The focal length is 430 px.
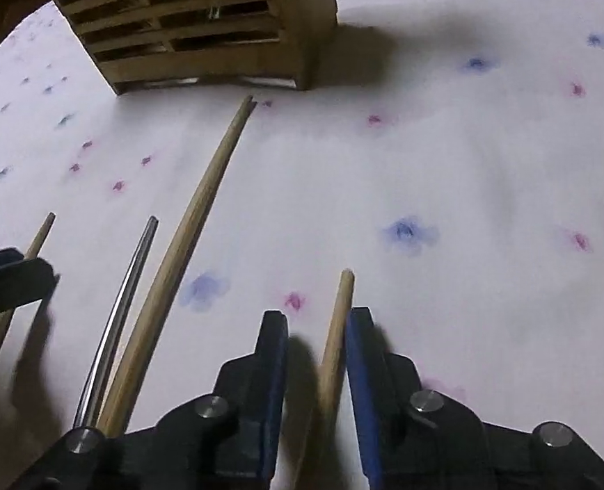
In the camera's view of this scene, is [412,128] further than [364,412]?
Yes

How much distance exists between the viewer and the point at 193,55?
0.660 feet

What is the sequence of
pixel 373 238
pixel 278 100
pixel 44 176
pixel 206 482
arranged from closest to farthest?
pixel 206 482
pixel 373 238
pixel 278 100
pixel 44 176

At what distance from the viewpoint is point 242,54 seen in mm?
192

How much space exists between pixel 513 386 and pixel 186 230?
0.421 ft

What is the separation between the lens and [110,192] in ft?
0.634

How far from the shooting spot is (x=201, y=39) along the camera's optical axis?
0.643 ft

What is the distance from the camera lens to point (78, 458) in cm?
6.5

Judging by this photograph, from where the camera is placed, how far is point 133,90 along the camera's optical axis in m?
0.242

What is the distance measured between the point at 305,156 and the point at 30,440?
0.163m

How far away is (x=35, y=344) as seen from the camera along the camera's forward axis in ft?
0.511

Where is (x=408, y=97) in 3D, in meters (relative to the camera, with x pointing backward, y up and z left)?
(-0.174, 0.064, -0.046)

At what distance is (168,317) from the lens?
147mm

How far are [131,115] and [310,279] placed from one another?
15.9 cm

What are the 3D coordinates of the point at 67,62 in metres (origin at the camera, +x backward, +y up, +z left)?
(-0.312, 0.157, 0.208)

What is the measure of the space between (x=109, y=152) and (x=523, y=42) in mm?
224

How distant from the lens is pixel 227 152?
0.183 meters

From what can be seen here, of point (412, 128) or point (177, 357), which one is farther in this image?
point (412, 128)

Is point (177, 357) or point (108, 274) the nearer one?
point (177, 357)

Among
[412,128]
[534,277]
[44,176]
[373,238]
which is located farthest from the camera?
[44,176]

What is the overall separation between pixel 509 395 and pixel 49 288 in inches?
7.19

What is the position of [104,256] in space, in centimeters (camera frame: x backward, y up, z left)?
(-17.2, -0.6, 8.5)

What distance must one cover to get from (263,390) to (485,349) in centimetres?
6.5
